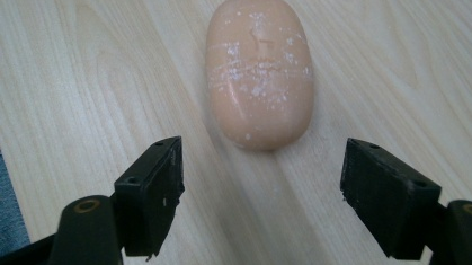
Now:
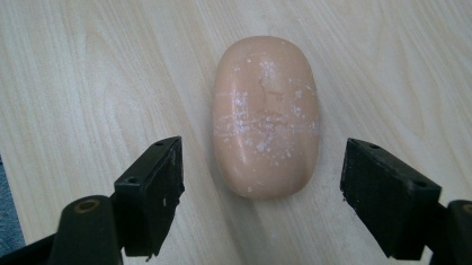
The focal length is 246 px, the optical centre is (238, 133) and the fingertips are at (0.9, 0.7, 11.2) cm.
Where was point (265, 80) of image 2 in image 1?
[256, 30]
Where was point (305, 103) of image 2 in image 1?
[297, 50]
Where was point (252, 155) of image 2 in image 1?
[248, 100]
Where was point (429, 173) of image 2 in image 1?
[426, 120]
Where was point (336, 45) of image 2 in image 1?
[323, 5]
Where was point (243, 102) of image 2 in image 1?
[236, 51]
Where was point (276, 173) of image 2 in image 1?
[273, 116]
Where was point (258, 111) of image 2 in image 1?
[251, 59]
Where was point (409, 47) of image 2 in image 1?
[394, 4]
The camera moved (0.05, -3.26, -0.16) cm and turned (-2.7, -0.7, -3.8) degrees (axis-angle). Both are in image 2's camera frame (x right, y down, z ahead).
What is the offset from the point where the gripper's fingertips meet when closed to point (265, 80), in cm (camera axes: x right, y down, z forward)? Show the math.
In image 1: (256, 30)
Lens distortion: small
Without the rotation = (256, 30) rotated by (2.7, 0.7, 3.8) degrees = (267, 18)
Parallax in y = 18 - 80 = -62 px
Pixels from centre = 18 - 133 = -115 px
Depth = (focal length · move down - pixels from centre · move ahead) / parallax = (246 · (-3.26) - (-115) · (-0.16)) / (-62) = (-801.96 - 18.4) / (-62) = -820.36 / (-62) = 13.2 cm
Right of the camera = (x - centre x) · depth / focal length = (265 - 238) · 13.2 / 246 = 1.4 cm
Down from the camera = (y - centre y) · depth / focal length = (80 - 133) · 13.2 / 246 = -2.8 cm
Offset = (right, down, depth) - fingertips = (1.4, -2.8, 13.2) - (0.9, 0.7, 11.2) = (0.5, -3.5, 2.0) cm
Between the fingers? no
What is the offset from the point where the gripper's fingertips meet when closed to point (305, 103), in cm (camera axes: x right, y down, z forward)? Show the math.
In image 1: (297, 50)
Lens distortion: small
Without the rotation = (297, 50) rotated by (2.7, 0.7, 3.8) degrees = (307, 41)
Parallax in y = 41 - 103 = -62 px
Pixels from centre = 41 - 133 = -92 px
Depth = (focal length · move down - pixels from centre · move ahead) / parallax = (246 · (-3.26) - (-92) · (-0.16)) / (-62) = (-801.96 - 14.72) / (-62) = -816.68 / (-62) = 13.2 cm
Right of the camera = (x - centre x) · depth / focal length = (305 - 238) · 13.2 / 246 = 3.6 cm
Down from the camera = (y - centre y) · depth / focal length = (103 - 133) · 13.2 / 246 = -1.6 cm
Offset = (right, down, depth) - fingertips = (3.6, -1.6, 13.2) - (0.9, 0.7, 11.2) = (2.7, -2.3, 2.0) cm
Between the fingers? no
